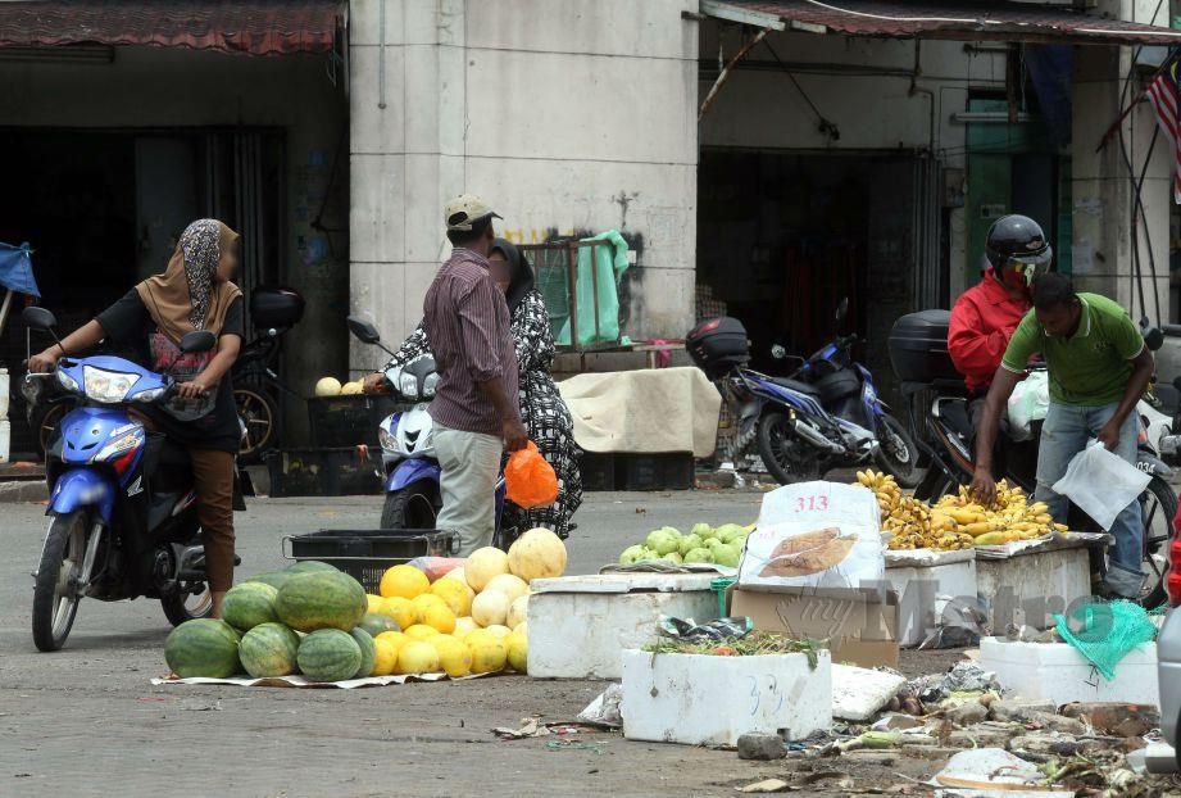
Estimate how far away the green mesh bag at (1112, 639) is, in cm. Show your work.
Edges: (1054, 615), (1113, 678)
Actual size ≈ 30.2 cm
Size in the image = sqrt((1113 - 1054)^2 + (678 - 615)^2) = 86 px
Focal length ≈ 3540 px
Depth = focal length * actual size / size in the image = 3540 * 30.2 / 86 = 1243.1 cm
